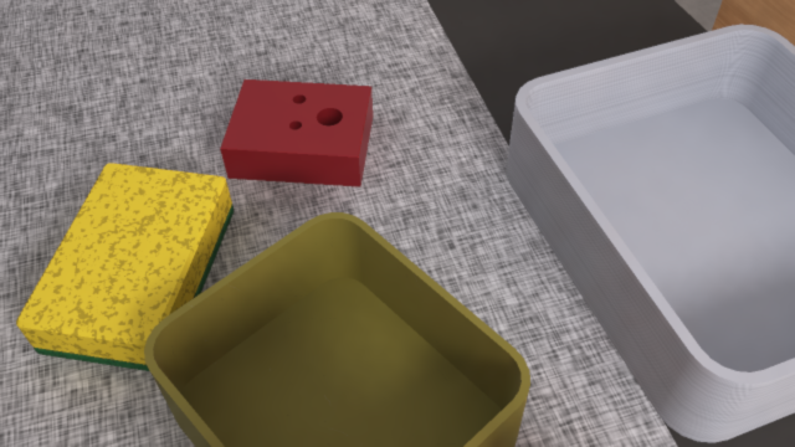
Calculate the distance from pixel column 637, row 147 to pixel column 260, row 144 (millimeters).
233 mm
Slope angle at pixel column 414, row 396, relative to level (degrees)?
0 degrees
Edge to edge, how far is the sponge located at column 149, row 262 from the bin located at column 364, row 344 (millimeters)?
10 mm
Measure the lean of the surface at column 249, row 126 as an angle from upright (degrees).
90 degrees
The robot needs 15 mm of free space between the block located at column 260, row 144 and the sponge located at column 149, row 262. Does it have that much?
yep
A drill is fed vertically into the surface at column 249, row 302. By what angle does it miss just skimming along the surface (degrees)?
0 degrees
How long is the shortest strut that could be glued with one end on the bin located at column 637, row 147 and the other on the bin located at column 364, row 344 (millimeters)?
65 mm
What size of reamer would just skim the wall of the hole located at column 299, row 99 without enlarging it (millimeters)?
8 mm
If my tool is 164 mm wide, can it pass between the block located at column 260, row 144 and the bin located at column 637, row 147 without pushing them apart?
nope
